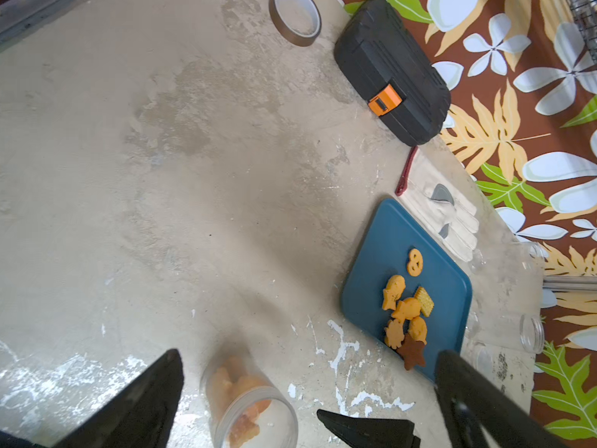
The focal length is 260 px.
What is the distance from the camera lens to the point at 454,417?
83 millimetres

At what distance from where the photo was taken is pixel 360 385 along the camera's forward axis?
396 mm

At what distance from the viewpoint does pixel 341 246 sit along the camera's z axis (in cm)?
41.4

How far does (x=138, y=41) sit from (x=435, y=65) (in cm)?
51.1

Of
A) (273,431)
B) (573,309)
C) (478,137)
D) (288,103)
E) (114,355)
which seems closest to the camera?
(273,431)

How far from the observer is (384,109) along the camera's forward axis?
1.532ft

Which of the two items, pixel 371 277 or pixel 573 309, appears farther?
pixel 573 309

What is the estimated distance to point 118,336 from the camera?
0.888 ft

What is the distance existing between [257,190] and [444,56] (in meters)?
0.44

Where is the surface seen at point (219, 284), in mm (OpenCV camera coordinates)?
(-96, 69, 321)

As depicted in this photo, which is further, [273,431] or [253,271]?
[253,271]

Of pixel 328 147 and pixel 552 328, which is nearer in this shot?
pixel 328 147

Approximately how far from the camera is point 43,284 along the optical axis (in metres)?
0.25

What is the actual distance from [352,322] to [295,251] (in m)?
0.14

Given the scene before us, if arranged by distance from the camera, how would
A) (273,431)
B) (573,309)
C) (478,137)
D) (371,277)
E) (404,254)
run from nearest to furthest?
(273,431)
(371,277)
(404,254)
(478,137)
(573,309)

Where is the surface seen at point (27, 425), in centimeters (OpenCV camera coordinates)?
(-23.4, 16.3, 23.5)

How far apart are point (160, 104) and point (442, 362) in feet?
1.19

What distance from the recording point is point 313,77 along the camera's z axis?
0.43 metres

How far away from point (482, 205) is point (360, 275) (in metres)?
0.45

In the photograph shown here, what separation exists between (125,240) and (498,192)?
0.80 m

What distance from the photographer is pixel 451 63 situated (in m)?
0.48

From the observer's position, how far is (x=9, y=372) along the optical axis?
234 millimetres

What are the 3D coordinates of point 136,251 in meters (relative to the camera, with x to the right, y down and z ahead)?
(-0.174, 0.027, 0.287)
